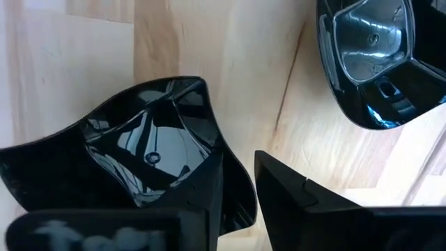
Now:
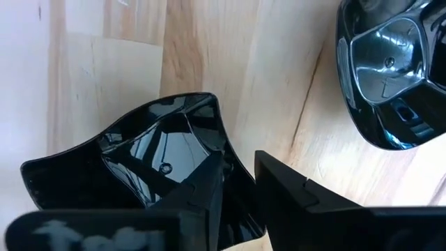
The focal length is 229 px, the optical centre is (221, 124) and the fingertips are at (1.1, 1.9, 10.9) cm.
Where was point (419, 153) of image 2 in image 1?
[404, 130]
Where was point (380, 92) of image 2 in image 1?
[364, 71]
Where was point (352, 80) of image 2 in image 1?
[335, 59]
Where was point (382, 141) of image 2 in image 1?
[367, 121]
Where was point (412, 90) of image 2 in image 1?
[396, 68]
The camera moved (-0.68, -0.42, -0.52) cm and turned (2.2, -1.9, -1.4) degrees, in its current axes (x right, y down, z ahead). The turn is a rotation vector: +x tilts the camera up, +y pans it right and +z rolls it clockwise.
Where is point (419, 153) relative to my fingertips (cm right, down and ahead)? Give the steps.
Same point in image 1: (404, 130)
Lens distortion: small
Without the rotation = (404, 130) rotated by (-2.2, 1.9, 1.4) degrees = (417, 144)
Shift in y = 144 - 153 = -9 px, too small to triangulate
Depth by eye ≈ 15.6 cm
Right of the camera ≈ 13.7 cm
Down from the camera ≈ 2.0 cm
From the fingertips = (right, down, depth) - fingertips = (13.7, 2.0, 15.6) - (1.1, 1.9, 10.9) = (12.6, 0.1, 4.7) cm
Between the fingers? no
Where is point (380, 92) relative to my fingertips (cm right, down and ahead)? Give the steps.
Same point in image 1: (364, 71)
Lens distortion: small
Without the rotation = (364, 71) rotated by (-2.2, 1.9, 1.4) degrees = (375, 83)
Shift in y = 83 - 92 = -9 px, too small to triangulate
Depth by eye ≈ 11.3 cm
Right of the camera ≈ 8.0 cm
Down from the camera ≈ -1.6 cm
From the fingertips = (right, down, depth) - fingertips = (8.0, -1.6, 11.3) - (1.1, 1.9, 10.9) = (6.9, -3.5, 0.4) cm
Between the fingers? no
